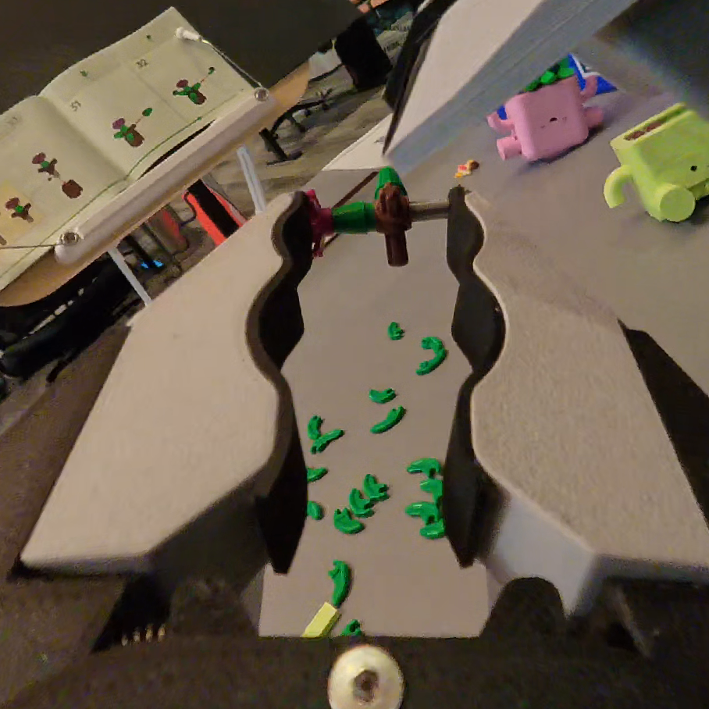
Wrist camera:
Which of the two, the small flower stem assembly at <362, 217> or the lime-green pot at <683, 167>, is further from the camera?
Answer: That's the lime-green pot.
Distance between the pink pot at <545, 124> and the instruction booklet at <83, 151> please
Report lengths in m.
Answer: Around 0.344 m, point to point.
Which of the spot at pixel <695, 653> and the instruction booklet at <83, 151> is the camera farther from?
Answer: The instruction booklet at <83, 151> is more distant.
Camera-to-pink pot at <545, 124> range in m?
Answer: I'd estimate 0.404 m.
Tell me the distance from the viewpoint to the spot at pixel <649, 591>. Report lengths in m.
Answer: That's 0.064 m.
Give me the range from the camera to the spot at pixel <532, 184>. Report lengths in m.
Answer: It's roughly 0.416 m from the lens.
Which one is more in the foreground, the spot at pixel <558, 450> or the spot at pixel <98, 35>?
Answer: The spot at pixel <558, 450> sits closer.
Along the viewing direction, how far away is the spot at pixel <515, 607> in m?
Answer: Looks like 0.063 m.
